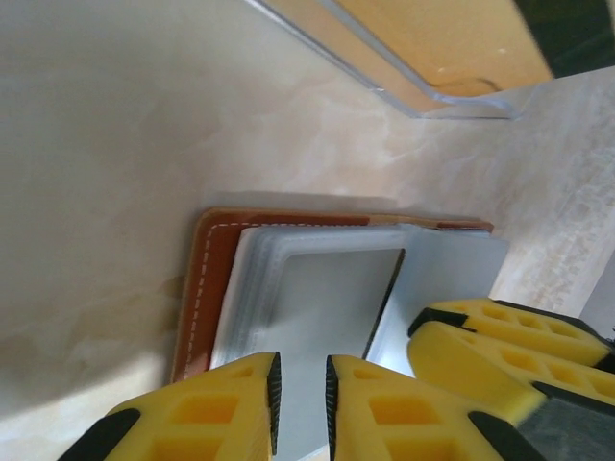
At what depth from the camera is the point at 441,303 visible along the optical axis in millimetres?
142

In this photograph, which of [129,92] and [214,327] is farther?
[214,327]

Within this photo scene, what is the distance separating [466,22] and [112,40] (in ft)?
0.213

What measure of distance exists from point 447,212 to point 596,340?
0.069m

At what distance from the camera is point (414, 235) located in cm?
13.2

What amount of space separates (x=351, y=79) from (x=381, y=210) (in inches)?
1.87

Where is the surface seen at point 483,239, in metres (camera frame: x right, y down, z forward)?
(0.078, 0.003, 0.162)

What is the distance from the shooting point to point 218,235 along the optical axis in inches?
3.44

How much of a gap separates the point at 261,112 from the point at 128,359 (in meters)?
0.066

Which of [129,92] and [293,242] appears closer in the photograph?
[129,92]

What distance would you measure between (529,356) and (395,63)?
0.309 feet

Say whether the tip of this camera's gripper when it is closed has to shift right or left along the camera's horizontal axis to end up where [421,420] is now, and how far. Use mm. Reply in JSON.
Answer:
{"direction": "right", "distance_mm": 21}

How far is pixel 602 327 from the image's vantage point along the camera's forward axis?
0.578 m

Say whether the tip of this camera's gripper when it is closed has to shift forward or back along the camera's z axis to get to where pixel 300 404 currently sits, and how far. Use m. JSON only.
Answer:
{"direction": "forward", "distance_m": 0.030}

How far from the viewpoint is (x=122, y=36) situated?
63 millimetres

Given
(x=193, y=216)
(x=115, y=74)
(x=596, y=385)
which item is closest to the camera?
(x=115, y=74)

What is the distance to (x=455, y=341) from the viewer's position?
11.5cm

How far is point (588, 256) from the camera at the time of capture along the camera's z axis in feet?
1.325

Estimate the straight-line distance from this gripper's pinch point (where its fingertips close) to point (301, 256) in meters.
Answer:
0.029

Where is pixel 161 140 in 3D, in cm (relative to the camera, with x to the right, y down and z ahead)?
(-2.7, -1.8, 7.4)

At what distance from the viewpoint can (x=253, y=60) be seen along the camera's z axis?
7.9 cm

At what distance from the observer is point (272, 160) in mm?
93

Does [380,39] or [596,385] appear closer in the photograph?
[380,39]

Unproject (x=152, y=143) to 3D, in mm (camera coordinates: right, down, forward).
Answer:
(-29, -18, 74)

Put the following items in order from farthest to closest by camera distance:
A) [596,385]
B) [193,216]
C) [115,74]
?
[596,385], [193,216], [115,74]

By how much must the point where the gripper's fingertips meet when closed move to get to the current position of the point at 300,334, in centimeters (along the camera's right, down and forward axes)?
(-0.1, -0.4, 1.9)

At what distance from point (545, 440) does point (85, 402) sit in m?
0.116
